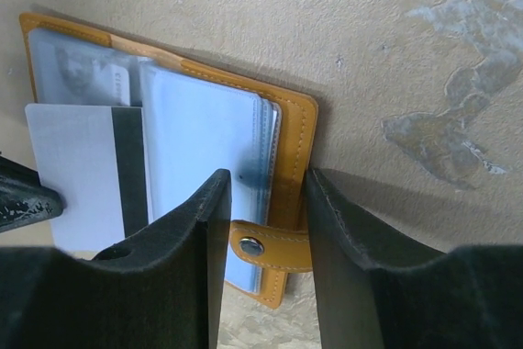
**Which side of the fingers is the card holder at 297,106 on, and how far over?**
Right by 0.4 inches

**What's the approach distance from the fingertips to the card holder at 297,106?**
0.5 inches

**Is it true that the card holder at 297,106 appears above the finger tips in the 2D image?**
Yes

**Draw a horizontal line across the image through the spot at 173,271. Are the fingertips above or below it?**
Above

